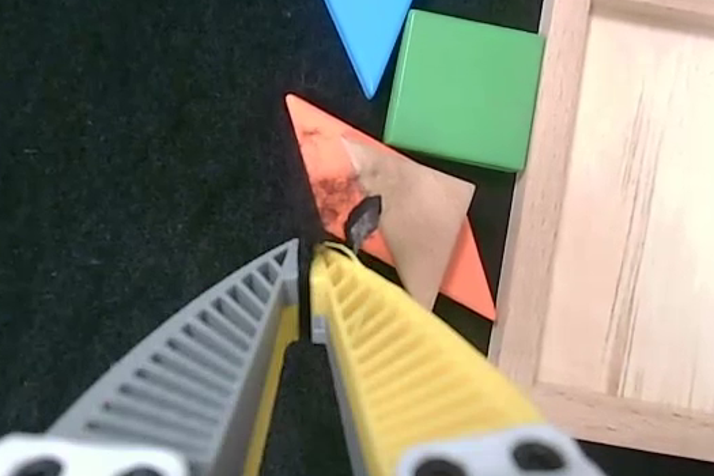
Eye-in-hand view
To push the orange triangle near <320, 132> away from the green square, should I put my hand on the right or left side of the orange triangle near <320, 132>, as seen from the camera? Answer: right
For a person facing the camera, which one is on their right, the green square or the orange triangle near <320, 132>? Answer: the orange triangle
